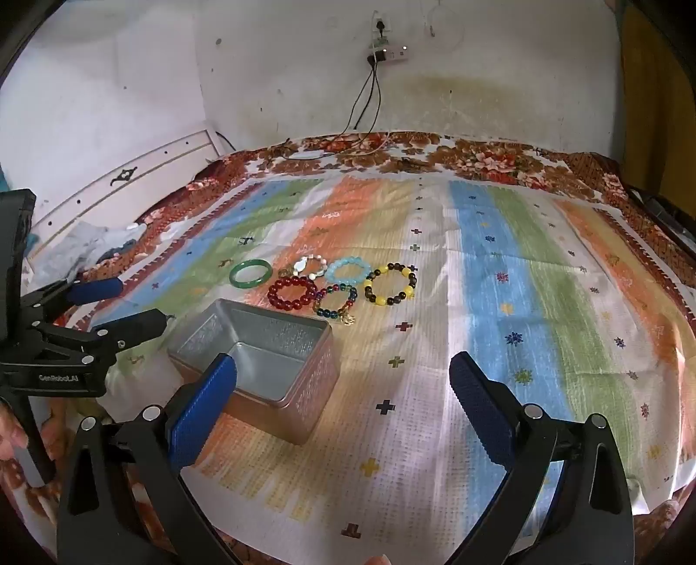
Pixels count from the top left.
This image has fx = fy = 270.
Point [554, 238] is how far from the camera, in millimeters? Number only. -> 426
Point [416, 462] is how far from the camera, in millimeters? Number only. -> 170
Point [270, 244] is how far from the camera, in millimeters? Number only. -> 496
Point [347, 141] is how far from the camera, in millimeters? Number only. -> 1017
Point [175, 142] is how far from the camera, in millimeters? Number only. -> 938
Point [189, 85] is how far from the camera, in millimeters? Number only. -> 913
